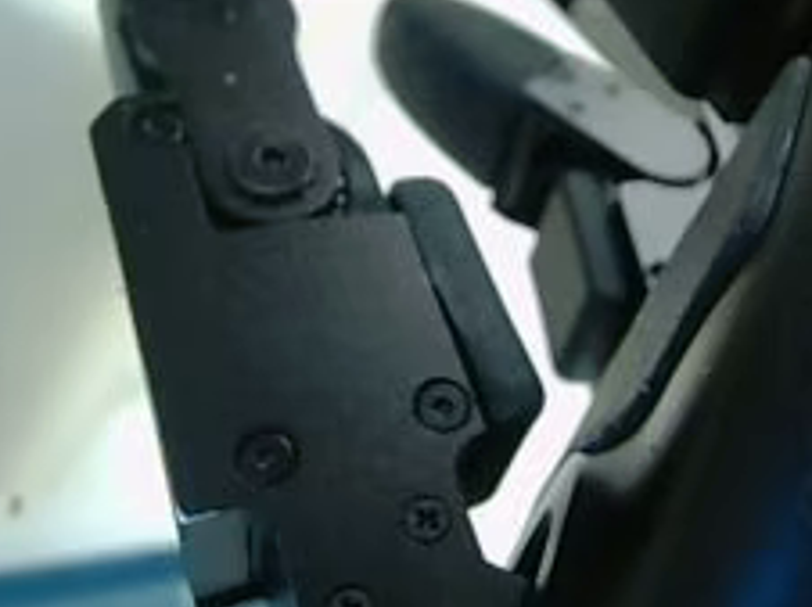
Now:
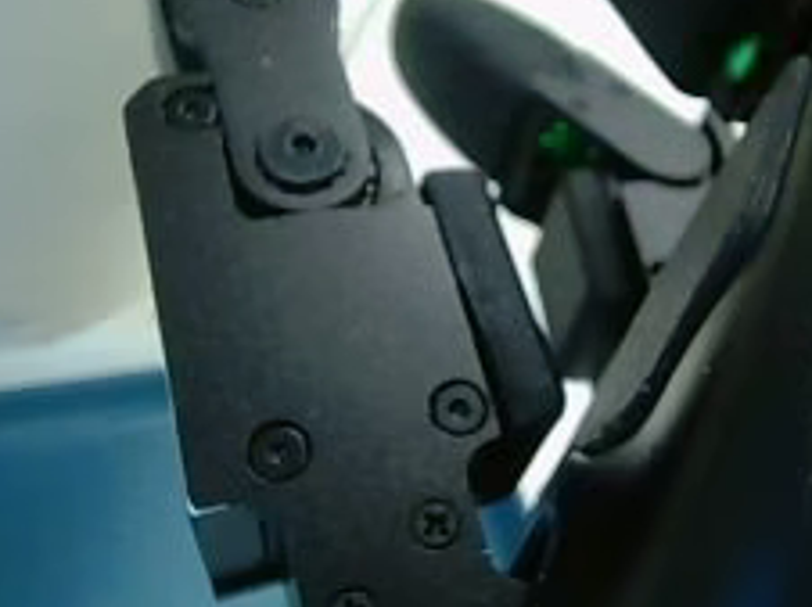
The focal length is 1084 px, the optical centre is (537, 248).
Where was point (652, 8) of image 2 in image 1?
on the gripper
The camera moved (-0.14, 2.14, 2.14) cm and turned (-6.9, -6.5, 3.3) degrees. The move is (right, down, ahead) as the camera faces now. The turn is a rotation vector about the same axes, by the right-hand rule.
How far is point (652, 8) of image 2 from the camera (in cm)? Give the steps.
In image 1: it moves with the camera, so can't triangulate
Depth ≈ 10.6 cm
